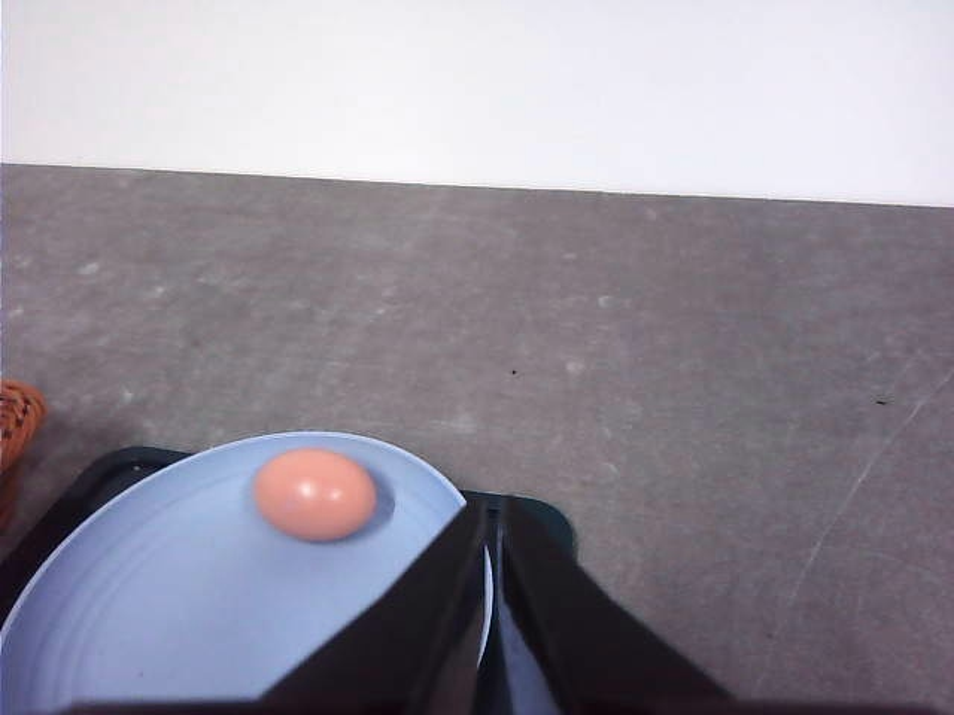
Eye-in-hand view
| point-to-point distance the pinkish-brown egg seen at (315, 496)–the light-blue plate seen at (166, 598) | 8 cm |
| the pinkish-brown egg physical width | 6 cm |
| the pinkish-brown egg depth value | 31 cm |
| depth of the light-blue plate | 31 cm |
